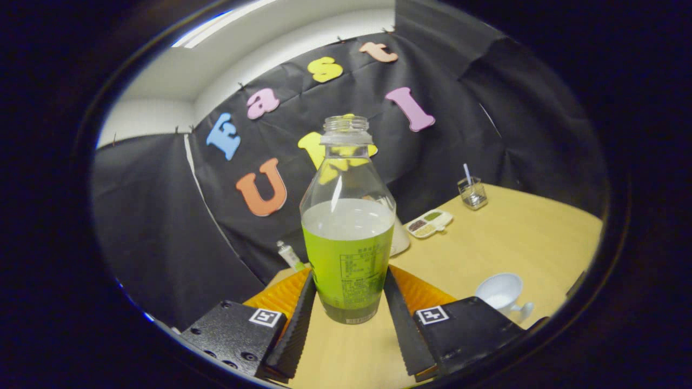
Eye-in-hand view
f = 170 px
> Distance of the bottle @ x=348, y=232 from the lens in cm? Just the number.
9.1
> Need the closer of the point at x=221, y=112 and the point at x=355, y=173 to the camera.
point at x=355, y=173
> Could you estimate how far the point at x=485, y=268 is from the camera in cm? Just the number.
26.7
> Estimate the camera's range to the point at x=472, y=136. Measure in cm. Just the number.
71.7
